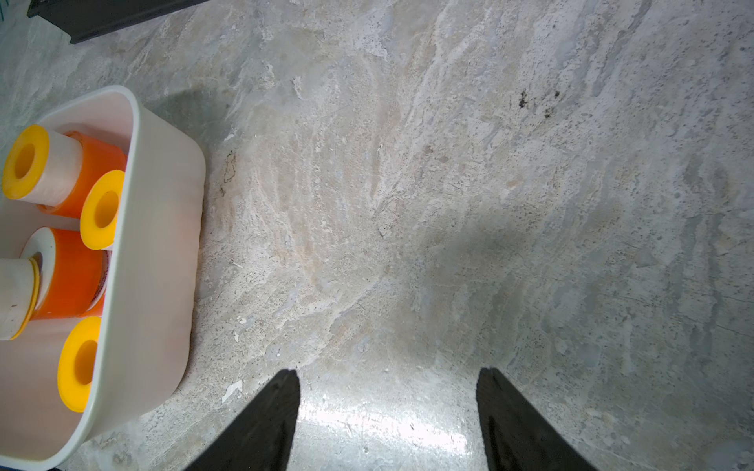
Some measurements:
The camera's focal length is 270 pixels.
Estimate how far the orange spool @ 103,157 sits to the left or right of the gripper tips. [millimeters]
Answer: Left: 235 mm
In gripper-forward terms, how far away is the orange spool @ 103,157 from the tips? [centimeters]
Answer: Roughly 15.9 cm
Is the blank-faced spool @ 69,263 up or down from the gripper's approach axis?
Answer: Down
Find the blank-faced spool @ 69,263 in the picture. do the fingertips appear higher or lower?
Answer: Lower
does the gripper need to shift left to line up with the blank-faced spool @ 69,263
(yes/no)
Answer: Yes
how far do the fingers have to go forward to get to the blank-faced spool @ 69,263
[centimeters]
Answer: Roughly 10.9 cm
